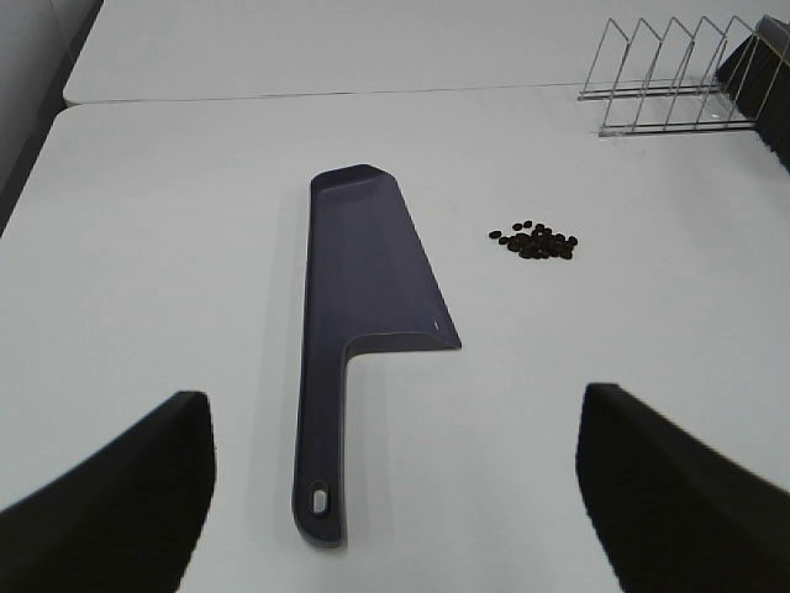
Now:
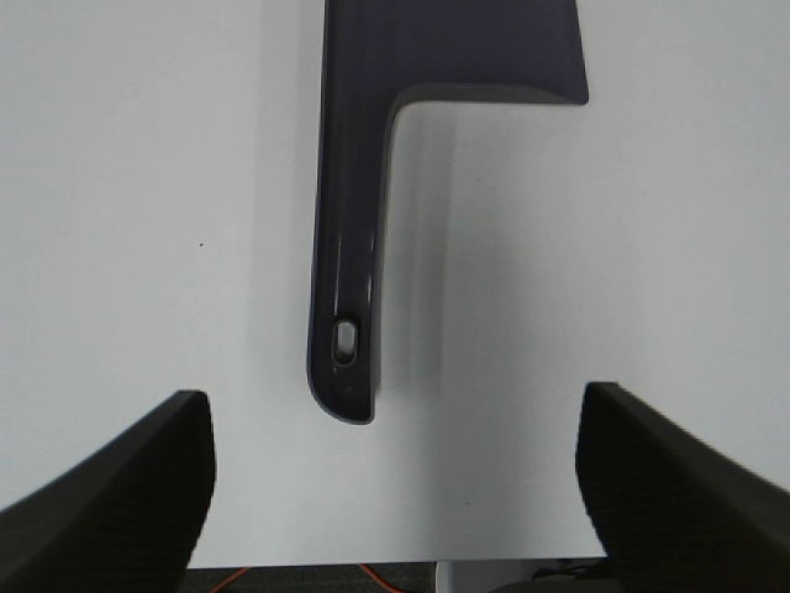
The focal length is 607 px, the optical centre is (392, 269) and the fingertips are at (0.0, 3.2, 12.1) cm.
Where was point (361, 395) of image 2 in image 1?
[333, 530]
